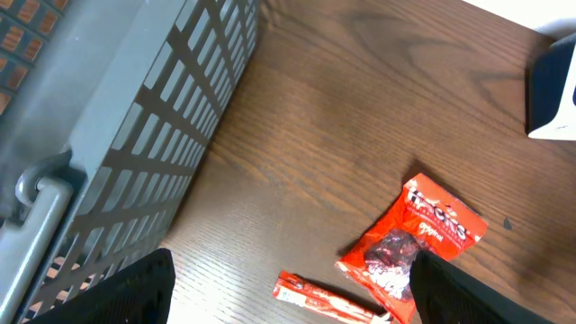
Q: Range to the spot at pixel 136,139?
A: Roughly 164 millimetres from the viewpoint.
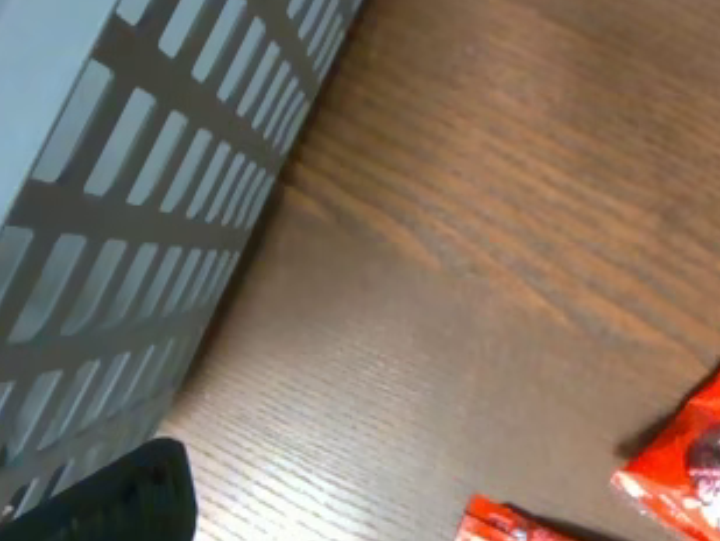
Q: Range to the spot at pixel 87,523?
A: Roughly 84 millimetres from the viewpoint.
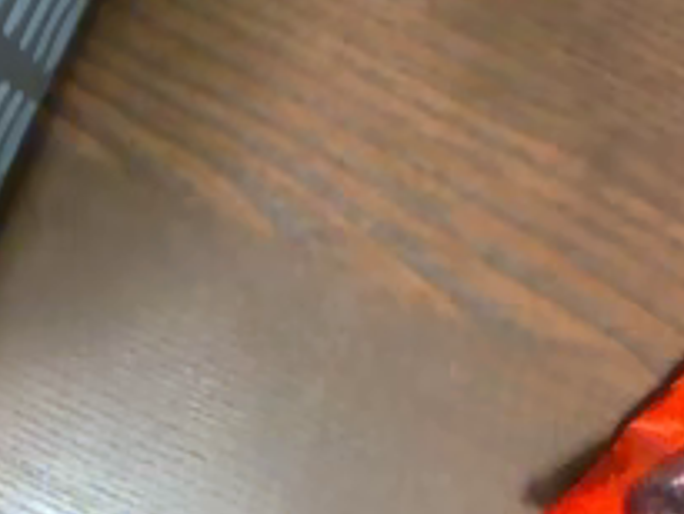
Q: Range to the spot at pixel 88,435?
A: Roughly 379 millimetres from the viewpoint.
